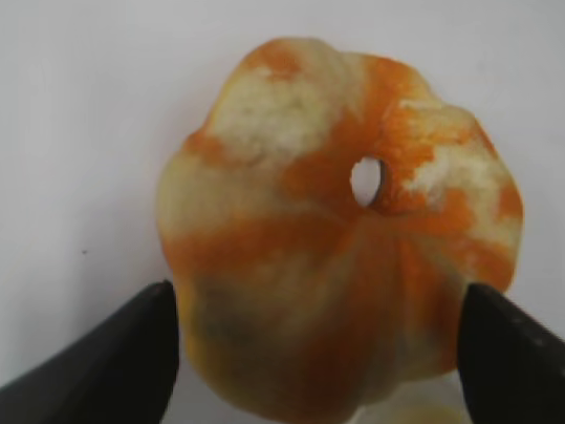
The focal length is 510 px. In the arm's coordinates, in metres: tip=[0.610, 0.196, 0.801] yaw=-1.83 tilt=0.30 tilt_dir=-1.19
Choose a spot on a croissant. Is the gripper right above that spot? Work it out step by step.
Croissant: at (339, 233)
Spot straight below the gripper: (319, 326)
Gap right in the image ≈ 0.002 m
Gap up in the image ≈ 0.023 m
Image right, in the arm's axes = (cos(yaw), sin(yaw)) = (cos(-1.83), sin(-1.83)) = (-0.256, -0.967)
Image up, in the arm's axes = (-sin(yaw), cos(yaw)) = (0.967, -0.256)
Move = gap right · image right + gap up · image up = 0.002 · (-0.256, -0.967) + 0.023 · (0.967, -0.256) = (0.022, -0.008) m
Goal = tip + move = (0.610, 0.196) + (0.022, -0.008) = (0.632, 0.188) m
Distance to move = √(0.022² + (-0.008)²) = 0.023 m
Lined up (within 0.02 m)? 0.023 ≥ 0.02, so no
